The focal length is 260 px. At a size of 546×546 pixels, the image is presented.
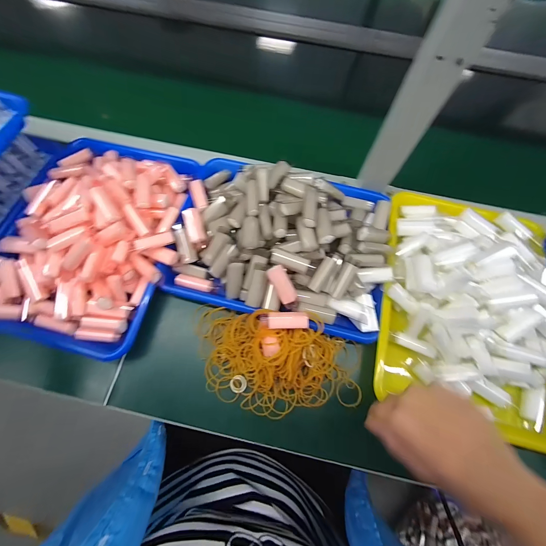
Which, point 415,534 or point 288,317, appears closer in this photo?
point 288,317

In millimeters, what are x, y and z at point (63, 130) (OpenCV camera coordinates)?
(-493, -336, 599)

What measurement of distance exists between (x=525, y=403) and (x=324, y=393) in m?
0.255

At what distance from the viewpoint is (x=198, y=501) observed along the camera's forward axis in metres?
0.327

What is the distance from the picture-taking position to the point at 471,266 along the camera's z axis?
334 mm

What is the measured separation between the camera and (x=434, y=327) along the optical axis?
0.337 metres

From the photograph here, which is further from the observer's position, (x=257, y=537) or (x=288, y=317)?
(x=288, y=317)

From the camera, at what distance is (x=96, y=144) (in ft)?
1.490

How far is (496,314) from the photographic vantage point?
0.331 metres

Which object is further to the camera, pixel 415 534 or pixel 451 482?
pixel 415 534

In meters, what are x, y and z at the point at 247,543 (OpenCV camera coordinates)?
(-0.022, 0.228, 0.219)

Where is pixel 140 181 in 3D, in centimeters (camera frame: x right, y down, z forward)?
(-19.8, -13.6, 37.9)

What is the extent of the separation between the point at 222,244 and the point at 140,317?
147mm

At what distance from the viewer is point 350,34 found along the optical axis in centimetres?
92.4

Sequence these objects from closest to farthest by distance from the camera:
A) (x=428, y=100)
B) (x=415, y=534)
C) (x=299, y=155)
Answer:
(x=428, y=100) < (x=415, y=534) < (x=299, y=155)

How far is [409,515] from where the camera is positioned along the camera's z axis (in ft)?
2.587

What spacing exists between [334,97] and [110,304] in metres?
1.178

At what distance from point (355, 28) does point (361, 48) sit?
0.203 ft

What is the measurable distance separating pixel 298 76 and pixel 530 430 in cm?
129.8

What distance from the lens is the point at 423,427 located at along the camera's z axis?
0.223 metres

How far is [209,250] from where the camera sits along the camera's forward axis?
374mm

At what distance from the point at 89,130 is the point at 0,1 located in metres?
1.445

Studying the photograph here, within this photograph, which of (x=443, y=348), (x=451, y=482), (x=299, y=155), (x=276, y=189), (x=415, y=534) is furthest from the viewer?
(x=299, y=155)
